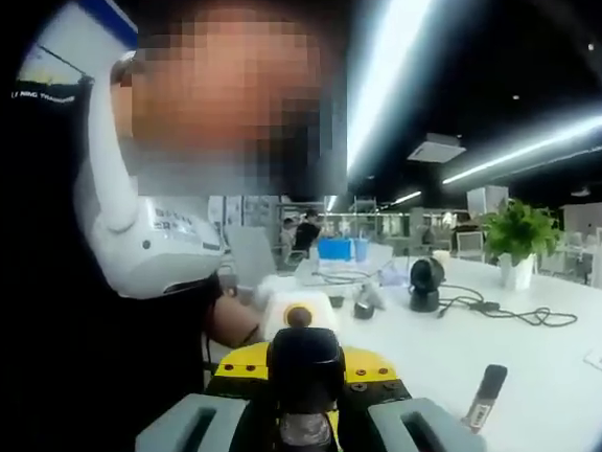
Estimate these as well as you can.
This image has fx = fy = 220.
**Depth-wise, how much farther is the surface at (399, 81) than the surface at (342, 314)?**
~157.2 centimetres.

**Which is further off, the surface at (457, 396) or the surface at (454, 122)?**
The surface at (454, 122).

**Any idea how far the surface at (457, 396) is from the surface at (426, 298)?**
~37.6 centimetres.

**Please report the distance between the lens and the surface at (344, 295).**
~71.0 centimetres.

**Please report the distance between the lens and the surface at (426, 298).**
~51.3 centimetres.

